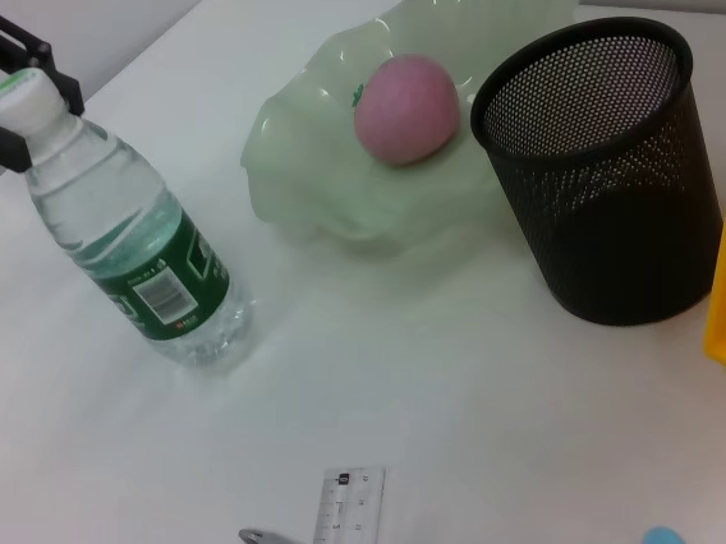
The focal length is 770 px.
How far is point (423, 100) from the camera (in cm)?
44.9
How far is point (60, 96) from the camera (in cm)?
37.7
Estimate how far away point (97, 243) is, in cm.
38.6
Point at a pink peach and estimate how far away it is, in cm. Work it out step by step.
Location: (408, 110)
Endpoints: (368, 150), (446, 72)
Size in pixels = sqrt((446 - 368)^2 + (150 - 72)^2) = 110 px
Real size ≈ 6.6 cm
Depth = focal length * real size / size in pixels = 770 * 6.6 / 110 = 46.2 cm
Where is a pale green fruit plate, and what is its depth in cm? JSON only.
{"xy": [317, 192], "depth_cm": 48.7}
